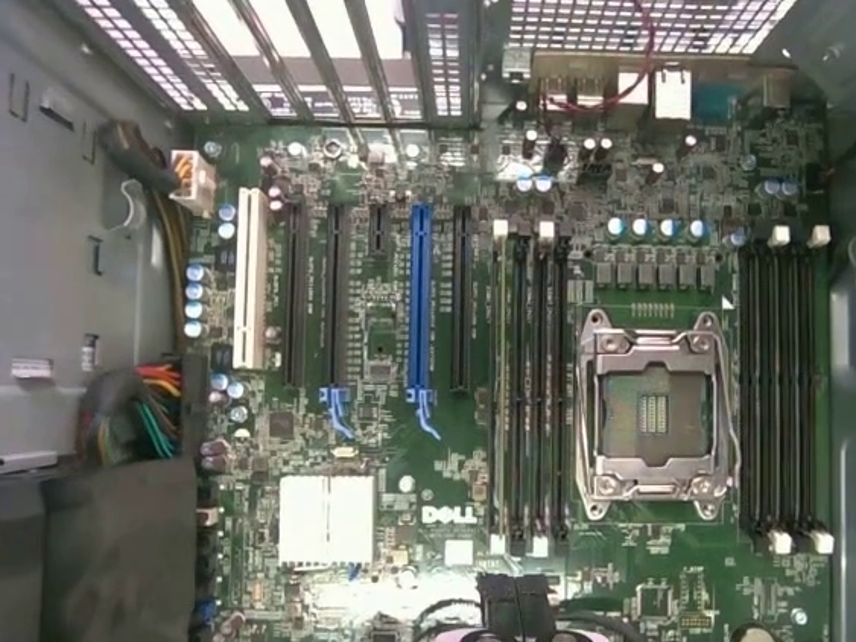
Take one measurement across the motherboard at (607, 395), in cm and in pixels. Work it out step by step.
Actual span ≈ 30.3 cm
Edges: (211, 399), (828, 393)
Span in the image = sqrt((828 - 211)^2 + (399 - 393)^2) = 617 px
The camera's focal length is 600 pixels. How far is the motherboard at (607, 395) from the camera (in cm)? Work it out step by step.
Distance from the camera = focal length * actual span / span in the image = 600 * 30.3 / 617 = 29.5 cm
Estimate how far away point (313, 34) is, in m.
0.227
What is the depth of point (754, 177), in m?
0.305
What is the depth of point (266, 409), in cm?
29.3
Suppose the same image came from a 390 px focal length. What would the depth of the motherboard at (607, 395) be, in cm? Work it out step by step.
Distance from the camera = focal length * actual span / span in the image = 390 * 30.3 / 617 = 19.2 cm
